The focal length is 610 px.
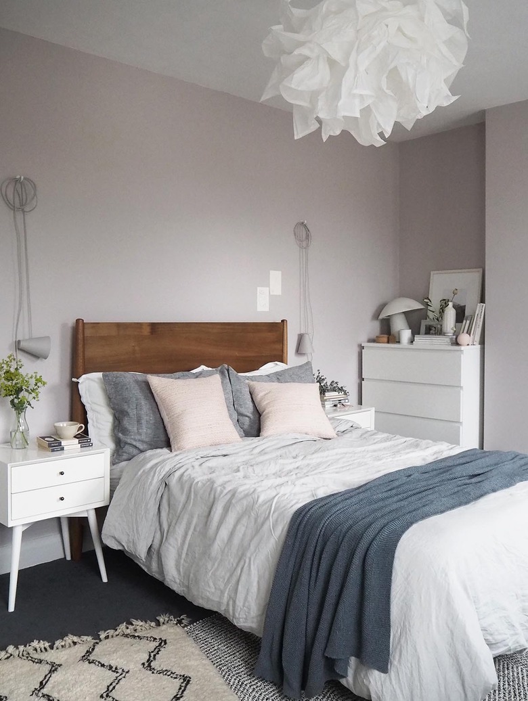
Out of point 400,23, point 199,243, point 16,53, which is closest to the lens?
point 400,23

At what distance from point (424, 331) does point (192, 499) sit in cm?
299

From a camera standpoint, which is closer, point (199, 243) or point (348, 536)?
point (348, 536)

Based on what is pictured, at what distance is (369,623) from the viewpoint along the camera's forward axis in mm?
1865

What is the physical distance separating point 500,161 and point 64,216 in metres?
3.04

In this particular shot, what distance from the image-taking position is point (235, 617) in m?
2.27

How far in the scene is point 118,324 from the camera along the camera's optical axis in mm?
3500

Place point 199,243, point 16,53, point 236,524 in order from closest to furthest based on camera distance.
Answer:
1. point 236,524
2. point 16,53
3. point 199,243

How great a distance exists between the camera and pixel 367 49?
72.8 inches

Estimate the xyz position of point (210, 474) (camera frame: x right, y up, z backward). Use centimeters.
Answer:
(-24, -55, -271)

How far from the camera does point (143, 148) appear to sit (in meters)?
3.68

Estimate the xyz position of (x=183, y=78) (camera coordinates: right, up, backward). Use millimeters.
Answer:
(-499, 1695, -3807)

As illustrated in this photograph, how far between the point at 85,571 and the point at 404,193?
152 inches

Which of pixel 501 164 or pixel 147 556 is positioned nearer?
pixel 147 556

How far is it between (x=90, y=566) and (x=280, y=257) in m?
2.40

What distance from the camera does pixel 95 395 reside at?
335 centimetres

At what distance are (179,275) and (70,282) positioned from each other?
721mm

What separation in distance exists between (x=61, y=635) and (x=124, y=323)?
1657 millimetres

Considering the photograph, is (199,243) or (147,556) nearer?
(147,556)

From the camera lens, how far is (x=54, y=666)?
7.51ft

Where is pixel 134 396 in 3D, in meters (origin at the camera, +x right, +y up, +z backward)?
(-0.69, -0.24, -3.26)

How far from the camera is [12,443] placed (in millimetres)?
3006

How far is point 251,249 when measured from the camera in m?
4.23
